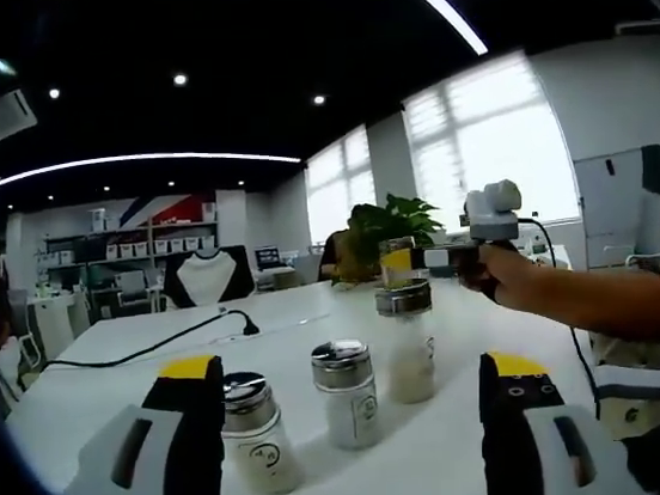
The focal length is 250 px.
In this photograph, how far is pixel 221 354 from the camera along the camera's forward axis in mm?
409

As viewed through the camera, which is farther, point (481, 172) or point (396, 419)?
point (481, 172)

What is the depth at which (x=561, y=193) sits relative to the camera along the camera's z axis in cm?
143.6

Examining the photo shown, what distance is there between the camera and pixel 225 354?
40.9 centimetres

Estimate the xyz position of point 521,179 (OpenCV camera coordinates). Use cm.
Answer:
(173.1, -62.9, 174.4)

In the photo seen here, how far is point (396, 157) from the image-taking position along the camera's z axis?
287.3 centimetres

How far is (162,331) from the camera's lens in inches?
22.57

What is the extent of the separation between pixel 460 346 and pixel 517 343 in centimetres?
8.7

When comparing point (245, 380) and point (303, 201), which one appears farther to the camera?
point (303, 201)

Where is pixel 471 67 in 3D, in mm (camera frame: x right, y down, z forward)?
(1482, -1983, 1890)

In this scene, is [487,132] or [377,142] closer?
[487,132]

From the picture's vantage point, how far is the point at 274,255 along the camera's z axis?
3.41m

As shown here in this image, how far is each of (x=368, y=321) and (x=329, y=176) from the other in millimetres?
3752

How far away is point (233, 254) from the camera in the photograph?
47.66 inches

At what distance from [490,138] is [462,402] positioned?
257.5 centimetres

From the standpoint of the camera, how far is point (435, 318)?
46.6 cm

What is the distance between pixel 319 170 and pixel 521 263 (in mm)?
4252
